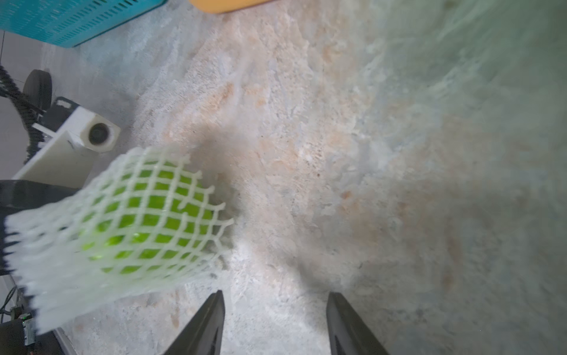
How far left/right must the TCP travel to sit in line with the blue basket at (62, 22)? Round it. 27 centimeters left
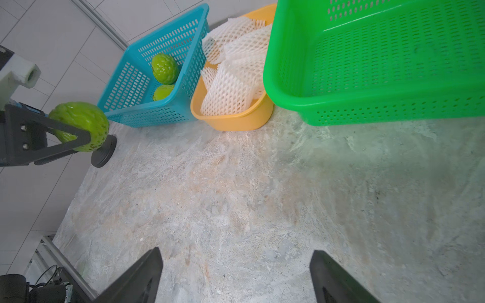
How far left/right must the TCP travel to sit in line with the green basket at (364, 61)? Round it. 20 centimeters right
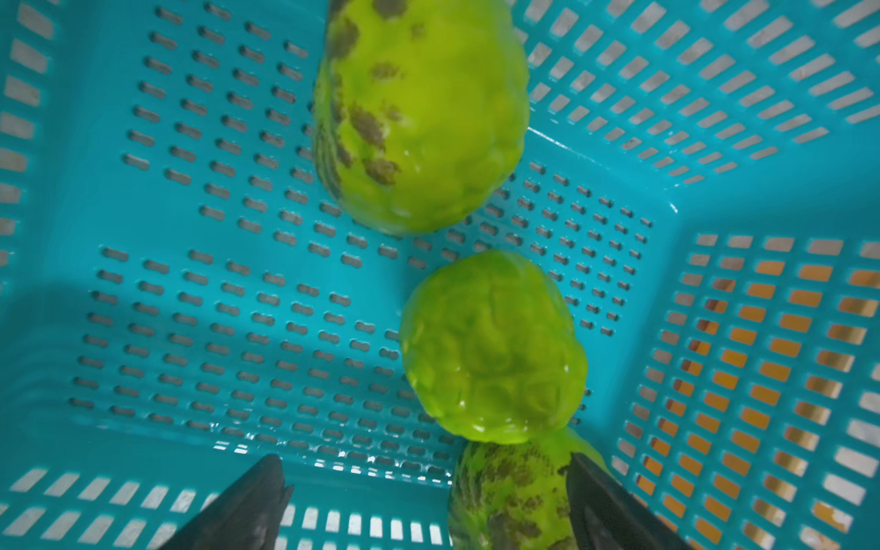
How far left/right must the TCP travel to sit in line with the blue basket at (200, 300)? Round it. 10 centimeters left
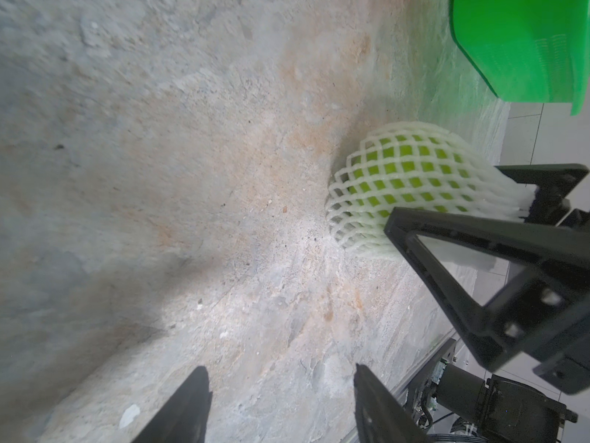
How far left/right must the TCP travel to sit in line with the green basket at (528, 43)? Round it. 22 centimeters right
